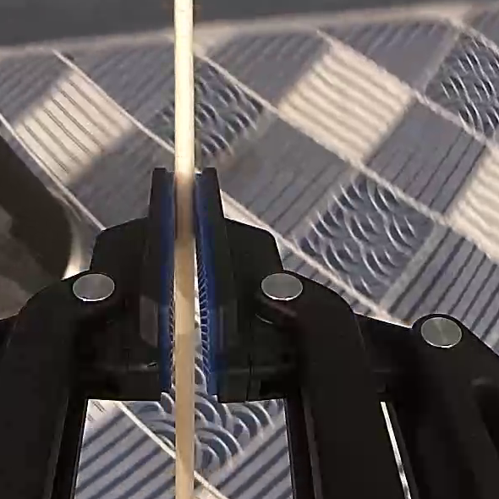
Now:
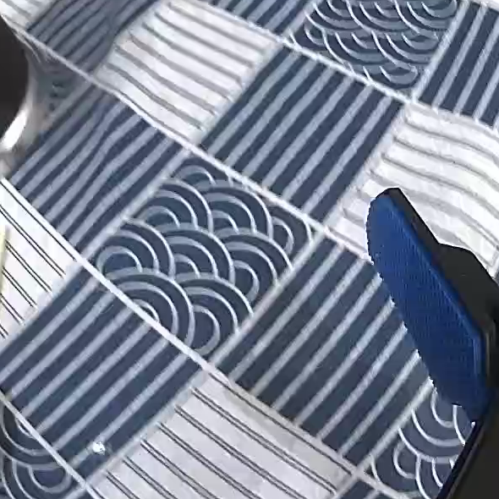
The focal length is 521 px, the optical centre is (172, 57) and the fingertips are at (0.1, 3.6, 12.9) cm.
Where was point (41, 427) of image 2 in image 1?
out of view
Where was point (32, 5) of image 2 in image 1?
[72, 161]
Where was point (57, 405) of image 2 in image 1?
out of view
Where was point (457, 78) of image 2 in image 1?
[421, 294]
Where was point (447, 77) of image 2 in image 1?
[411, 292]
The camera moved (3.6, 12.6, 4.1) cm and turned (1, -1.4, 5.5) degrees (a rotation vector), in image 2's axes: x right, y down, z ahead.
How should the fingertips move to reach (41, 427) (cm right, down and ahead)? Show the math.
In image 1: out of view, so can't triangulate
Estimated depth ≈ 17.5 cm
Right of the camera ≈ -5.6 cm
Down from the camera ≈ 15.7 cm
Offset = (right, down, depth) − fingertips = (-5.6, 15.7, 17.5) − (0.1, 3.6, 12.9) = (-5.7, 12.1, 4.6) cm
Between the fingers? no
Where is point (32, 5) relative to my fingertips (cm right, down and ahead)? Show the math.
In image 1: (72, 161)
Lens distortion: small
With the camera's turn undone = (72, 161) rotated by (-1, 1.4, -5.5) degrees = (96, 179)
Parallax in y = 179 − 5 = 174 px
Pixels from centre = 179 − 57 = 122 px
Depth = (focal length × move down − pixels from centre × move ahead) / parallax = (521 × 12.6 − 122 × 4.1) / 174 = (6564.6 − 500.2) / 174 = 6064.4 / 174 = 34.9 cm
Right of the camera ≈ -9.6 cm
Down from the camera ≈ -3.6 cm
Offset = (right, down, depth) − fingertips = (-9.6, -3.6, 34.9) − (0.1, 3.6, 12.9) = (-9.7, -7.2, 22.0) cm
Between the fingers? no
